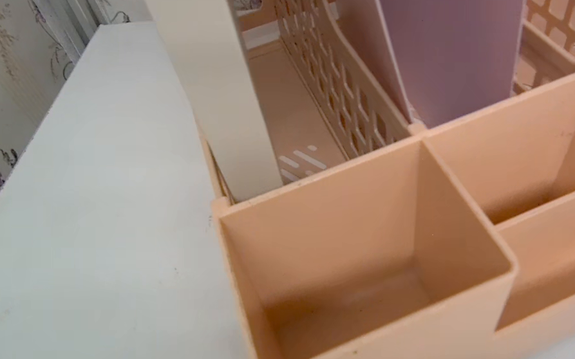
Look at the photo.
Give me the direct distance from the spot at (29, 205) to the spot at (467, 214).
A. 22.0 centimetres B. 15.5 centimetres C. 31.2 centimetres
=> C.
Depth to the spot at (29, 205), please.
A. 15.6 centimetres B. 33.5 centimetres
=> B.
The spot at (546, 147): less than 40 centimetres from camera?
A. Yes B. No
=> A.
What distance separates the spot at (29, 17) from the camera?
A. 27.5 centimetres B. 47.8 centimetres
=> B.
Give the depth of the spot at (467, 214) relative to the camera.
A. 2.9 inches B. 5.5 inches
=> B.
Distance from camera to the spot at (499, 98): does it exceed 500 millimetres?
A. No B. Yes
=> A.
